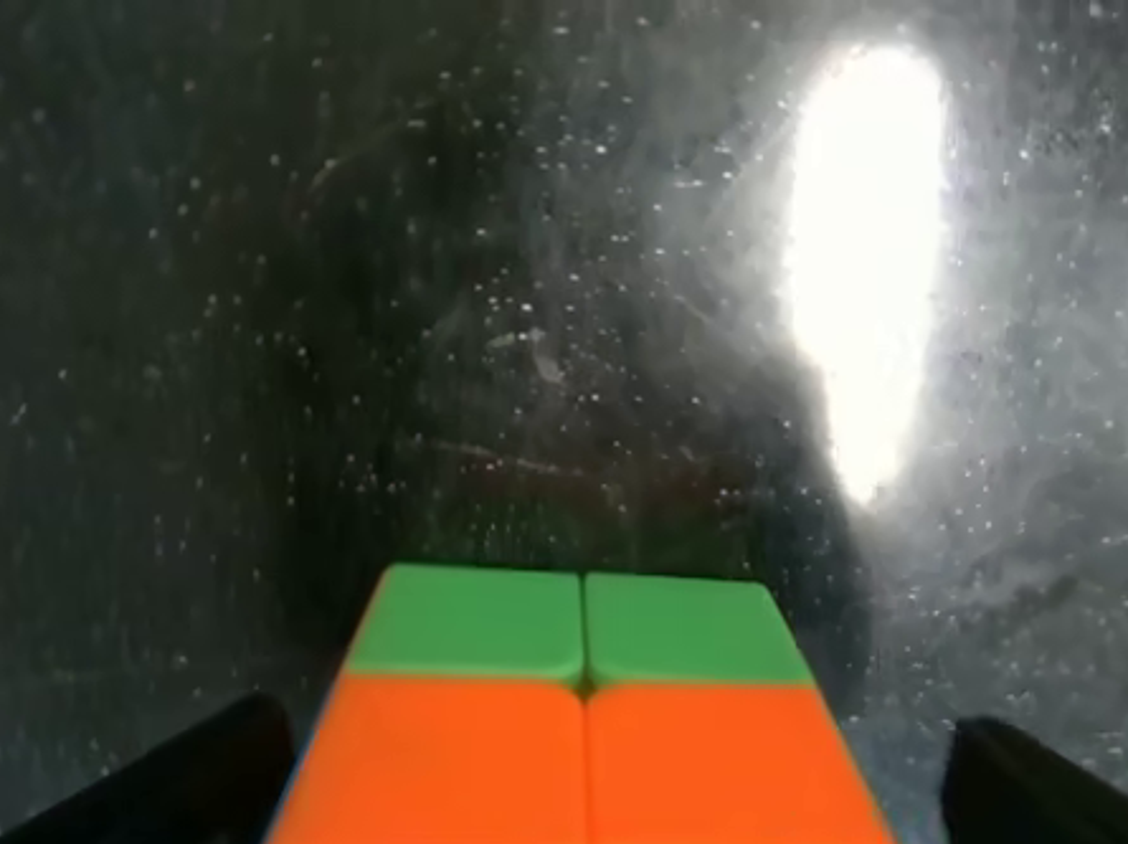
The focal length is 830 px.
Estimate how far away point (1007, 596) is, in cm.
12.2
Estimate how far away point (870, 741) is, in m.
0.128
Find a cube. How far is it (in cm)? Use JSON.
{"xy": [675, 629], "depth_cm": 10.3}
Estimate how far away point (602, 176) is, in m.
0.102
